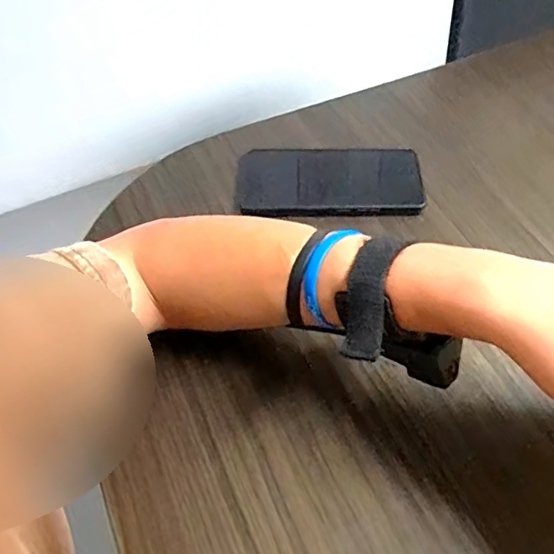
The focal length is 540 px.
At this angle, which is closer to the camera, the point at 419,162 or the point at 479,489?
the point at 479,489

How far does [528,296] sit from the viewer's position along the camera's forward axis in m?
0.244

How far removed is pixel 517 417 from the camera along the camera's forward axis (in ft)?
1.189

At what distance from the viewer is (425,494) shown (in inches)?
13.49

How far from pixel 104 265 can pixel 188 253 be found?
46 millimetres

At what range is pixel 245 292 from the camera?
33.4cm

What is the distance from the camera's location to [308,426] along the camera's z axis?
1.207ft

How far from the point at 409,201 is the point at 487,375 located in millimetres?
168

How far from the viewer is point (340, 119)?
586 mm

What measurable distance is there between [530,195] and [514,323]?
29.9 centimetres

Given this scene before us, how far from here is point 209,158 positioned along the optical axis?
0.562m

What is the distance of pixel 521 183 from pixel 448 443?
27.2cm

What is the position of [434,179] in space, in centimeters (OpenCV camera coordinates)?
(14.8, -9.3, 48.5)

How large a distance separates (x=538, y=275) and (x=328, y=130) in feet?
1.239

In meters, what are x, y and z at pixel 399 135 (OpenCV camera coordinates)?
(0.141, -0.164, 0.590)

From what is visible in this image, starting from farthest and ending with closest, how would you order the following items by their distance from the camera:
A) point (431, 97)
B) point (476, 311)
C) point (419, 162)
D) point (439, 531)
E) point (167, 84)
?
point (431, 97) > point (419, 162) > point (167, 84) > point (439, 531) > point (476, 311)

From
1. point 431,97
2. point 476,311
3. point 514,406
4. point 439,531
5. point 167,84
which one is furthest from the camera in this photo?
point 431,97

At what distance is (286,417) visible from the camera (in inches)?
14.55

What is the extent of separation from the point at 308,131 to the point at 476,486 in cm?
39.0

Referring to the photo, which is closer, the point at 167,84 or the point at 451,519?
the point at 451,519

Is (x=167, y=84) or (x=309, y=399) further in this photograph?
(x=167, y=84)

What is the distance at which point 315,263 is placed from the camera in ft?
0.996

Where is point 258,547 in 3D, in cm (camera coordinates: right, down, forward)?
(-0.8, 15.7, 33.8)
